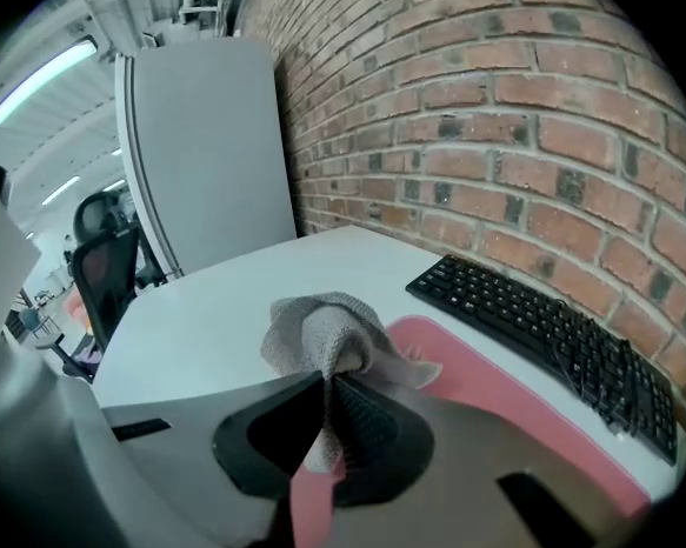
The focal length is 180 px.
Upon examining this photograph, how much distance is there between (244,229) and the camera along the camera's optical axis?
600 millimetres

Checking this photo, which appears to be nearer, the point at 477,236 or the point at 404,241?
the point at 477,236

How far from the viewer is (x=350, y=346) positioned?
105mm

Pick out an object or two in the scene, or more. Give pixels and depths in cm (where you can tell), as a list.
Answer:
- brick wall [485, 106]
- keyboard [548, 331]
- cloth [328, 335]: 10.6 cm

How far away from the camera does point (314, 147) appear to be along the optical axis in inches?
20.73

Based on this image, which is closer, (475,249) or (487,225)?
(487,225)

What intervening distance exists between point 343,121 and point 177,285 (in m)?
0.56

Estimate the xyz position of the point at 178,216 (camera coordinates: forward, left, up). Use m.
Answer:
(0.434, 0.537, 0.195)

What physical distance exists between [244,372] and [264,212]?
0.62 m

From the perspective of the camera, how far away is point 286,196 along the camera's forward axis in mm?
652

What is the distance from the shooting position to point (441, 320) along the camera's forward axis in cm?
18.0

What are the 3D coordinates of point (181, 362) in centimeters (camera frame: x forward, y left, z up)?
(13.6, 17.5, -9.6)

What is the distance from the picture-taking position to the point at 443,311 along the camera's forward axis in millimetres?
191

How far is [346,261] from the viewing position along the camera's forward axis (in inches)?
12.30

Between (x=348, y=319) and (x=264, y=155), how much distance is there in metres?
0.68

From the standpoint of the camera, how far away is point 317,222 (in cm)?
70.4

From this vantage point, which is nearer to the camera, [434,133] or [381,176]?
[434,133]

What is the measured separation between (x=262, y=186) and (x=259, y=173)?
0.05 m
